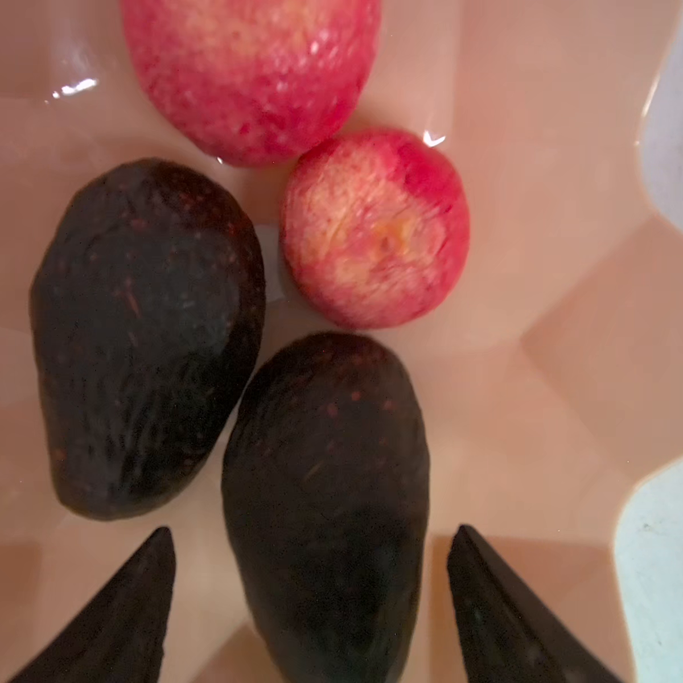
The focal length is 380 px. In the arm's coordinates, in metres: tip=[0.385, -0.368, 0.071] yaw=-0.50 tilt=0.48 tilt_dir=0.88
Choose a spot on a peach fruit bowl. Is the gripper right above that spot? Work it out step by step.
Peach fruit bowl: pixel (588, 354)
Spot straight below the gripper: (305, 556)
Offset right in the image ≈ 0.088 m
Offset up in the image ≈ 0.045 m
Image right, in the arm's axes = (cos(yaw), sin(yaw)) = (cos(-0.50), sin(-0.50)) = (0.878, -0.479)
Image up, in the arm's axes = (-sin(yaw), cos(yaw)) = (0.479, 0.878)
Move = offset right × image right + offset up × image up = 0.088 × (0.878, -0.479) + 0.045 × (0.479, 0.878) = (0.099, -0.003) m
Target = tip + move = (0.385, -0.368) + (0.099, -0.003) = (0.484, -0.371) m
Length of the move = √(0.099² + (-0.003)²) = 0.099 m
Lined up (within 0.02 m)? 0.099 ≥ 0.02, so no
